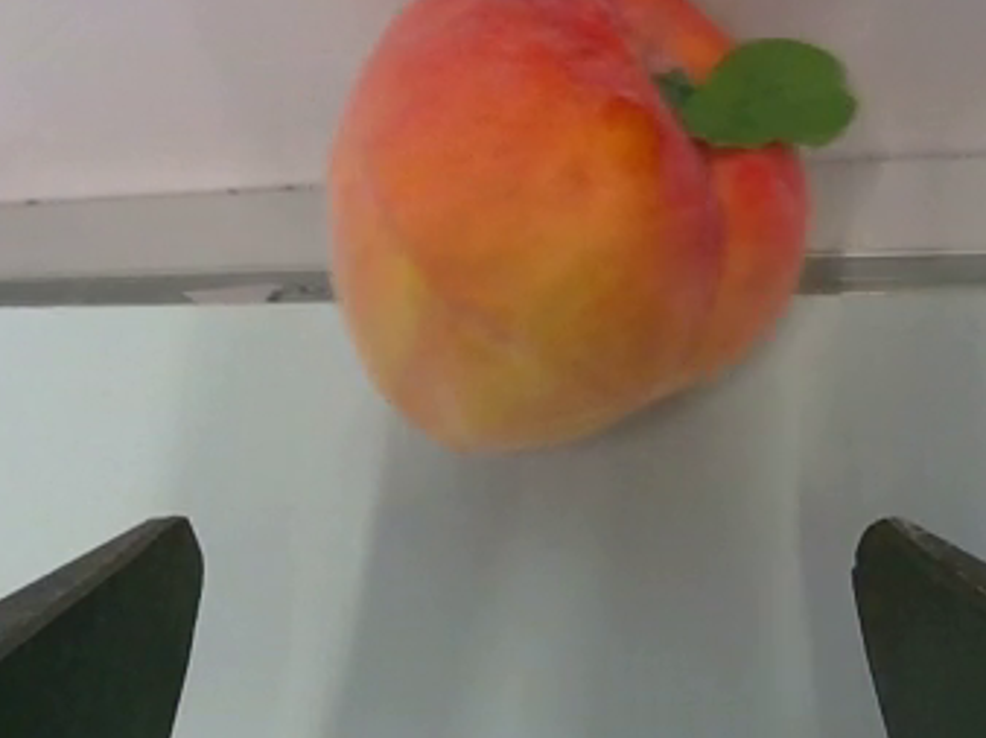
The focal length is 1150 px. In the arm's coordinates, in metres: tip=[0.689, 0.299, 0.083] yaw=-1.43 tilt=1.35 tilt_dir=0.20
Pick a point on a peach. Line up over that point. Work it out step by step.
Peach: pixel (555, 263)
Where the gripper would land: (601, 635)
Gap right in the image ≈ 0.011 m (as if seen from straight overhead; perspective puts the point's pixel left of the landing spot)
Gap up in the image ≈ 0.029 m
Image right, in the arm's axes = (cos(yaw), sin(yaw)) = (cos(-1.43), sin(-1.43)) = (0.140, -0.990)
Image up, in the arm's axes = (-sin(yaw), cos(yaw)) = (0.990, 0.140)
Move = gap right * image right + gap up * image up = 0.011 * (0.140, -0.990) + 0.029 * (0.990, 0.140) = (0.030, -0.007) m
Goal = tip + move = (0.689, 0.299) + (0.030, -0.007) = (0.719, 0.292) m
Distance to move = sqrt(0.030^2 + (-0.007)^2) = 0.031 m
Lined up to begin with (within 0.02 m)? 0.031 >= 0.02, so no
